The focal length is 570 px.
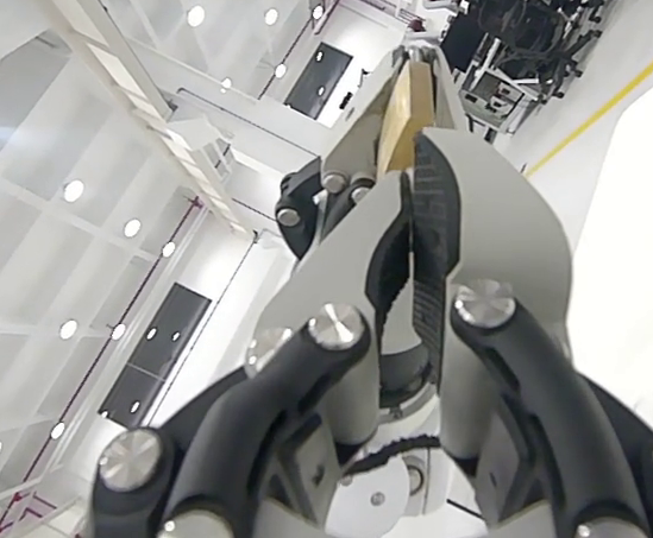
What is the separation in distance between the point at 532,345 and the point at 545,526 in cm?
2.4

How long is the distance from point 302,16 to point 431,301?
22.838ft

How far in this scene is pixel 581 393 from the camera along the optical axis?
7.5 cm

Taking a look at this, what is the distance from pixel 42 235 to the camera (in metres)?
4.920

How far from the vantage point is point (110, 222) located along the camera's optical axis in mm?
5922

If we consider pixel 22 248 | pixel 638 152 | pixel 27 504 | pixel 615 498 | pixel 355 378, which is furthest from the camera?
pixel 27 504

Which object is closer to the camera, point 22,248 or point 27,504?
point 22,248

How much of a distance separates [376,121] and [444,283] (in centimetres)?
9.5

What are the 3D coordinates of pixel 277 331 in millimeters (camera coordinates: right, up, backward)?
(-7, -9, -91)

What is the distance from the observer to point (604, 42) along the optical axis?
3664mm

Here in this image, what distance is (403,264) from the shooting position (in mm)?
116

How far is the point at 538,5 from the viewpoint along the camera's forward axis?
4217 mm

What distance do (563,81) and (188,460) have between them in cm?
493.7

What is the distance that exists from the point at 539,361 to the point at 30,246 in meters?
5.349

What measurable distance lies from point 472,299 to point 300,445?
0.032 m

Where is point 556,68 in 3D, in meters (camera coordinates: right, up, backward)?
(1.900, 1.619, -4.293)

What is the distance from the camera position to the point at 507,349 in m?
0.082

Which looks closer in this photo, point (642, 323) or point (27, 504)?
point (642, 323)

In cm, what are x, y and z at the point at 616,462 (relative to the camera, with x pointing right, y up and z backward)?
(3.5, -2.3, -6.8)

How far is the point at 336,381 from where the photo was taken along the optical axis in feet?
0.281

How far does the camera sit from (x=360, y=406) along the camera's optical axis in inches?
3.65

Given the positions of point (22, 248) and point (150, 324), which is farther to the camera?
point (150, 324)

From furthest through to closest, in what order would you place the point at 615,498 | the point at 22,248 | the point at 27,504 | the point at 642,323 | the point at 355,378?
the point at 27,504 → the point at 22,248 → the point at 642,323 → the point at 355,378 → the point at 615,498
